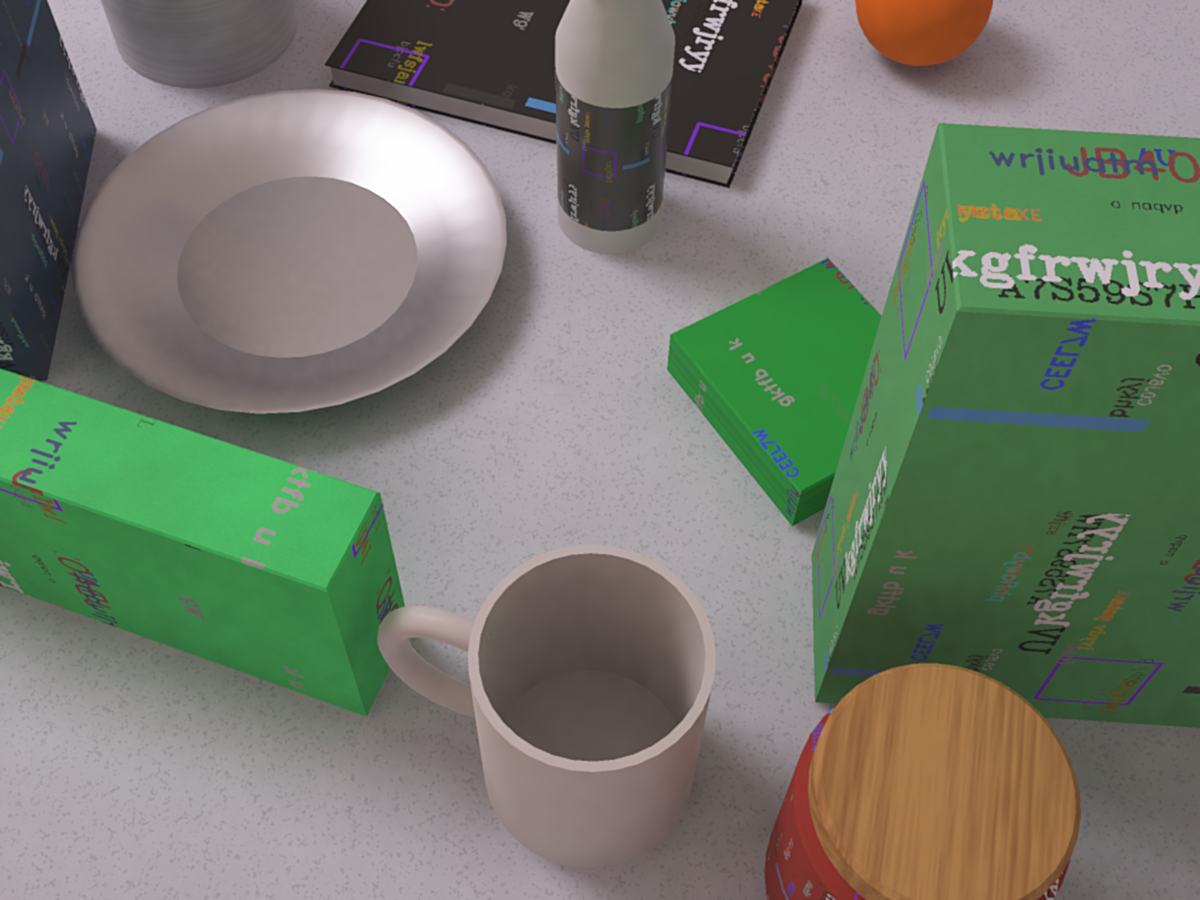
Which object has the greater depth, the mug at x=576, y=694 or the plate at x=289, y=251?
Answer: the plate
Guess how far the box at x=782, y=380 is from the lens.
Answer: 21.5 inches
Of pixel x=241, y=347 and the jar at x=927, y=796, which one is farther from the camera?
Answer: pixel x=241, y=347
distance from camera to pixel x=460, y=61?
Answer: 26.0 inches
